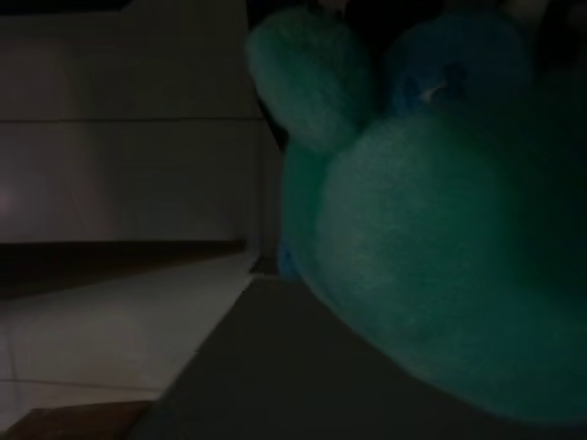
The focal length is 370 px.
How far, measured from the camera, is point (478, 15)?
55mm

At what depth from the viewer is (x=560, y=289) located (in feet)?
0.19

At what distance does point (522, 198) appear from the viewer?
0.06 m

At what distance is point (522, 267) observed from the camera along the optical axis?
58 millimetres

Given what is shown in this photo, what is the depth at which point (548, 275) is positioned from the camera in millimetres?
57

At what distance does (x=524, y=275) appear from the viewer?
5.8 centimetres

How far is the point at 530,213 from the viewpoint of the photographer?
5.5 centimetres

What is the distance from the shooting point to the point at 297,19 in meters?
0.06
